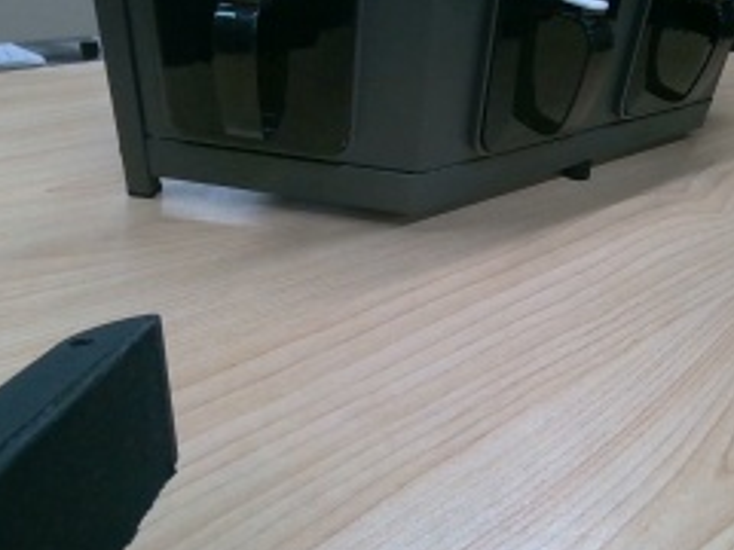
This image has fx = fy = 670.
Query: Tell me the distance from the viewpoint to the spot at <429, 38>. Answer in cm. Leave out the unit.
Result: 28.1
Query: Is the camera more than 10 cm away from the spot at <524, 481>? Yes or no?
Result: yes
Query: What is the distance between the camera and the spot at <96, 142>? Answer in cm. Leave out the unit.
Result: 40.5
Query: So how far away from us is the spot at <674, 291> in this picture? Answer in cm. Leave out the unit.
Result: 29.0
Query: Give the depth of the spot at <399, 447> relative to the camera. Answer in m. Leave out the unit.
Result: 0.210
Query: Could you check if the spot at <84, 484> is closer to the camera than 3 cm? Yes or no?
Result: no
